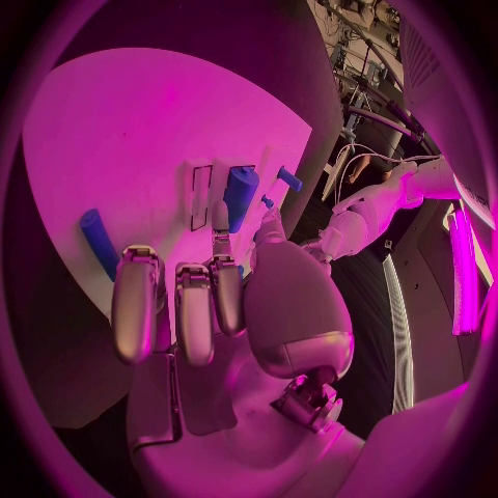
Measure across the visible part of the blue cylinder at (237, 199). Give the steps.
Physical size ≈ 2.6 cm
Opposite edges: (225, 196), (250, 202)
Size in pixels = √((250 − 225)² + (202 − 196)²) = 26 px
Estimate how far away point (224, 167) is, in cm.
11.7
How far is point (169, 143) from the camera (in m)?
0.081
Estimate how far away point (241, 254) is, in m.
0.315
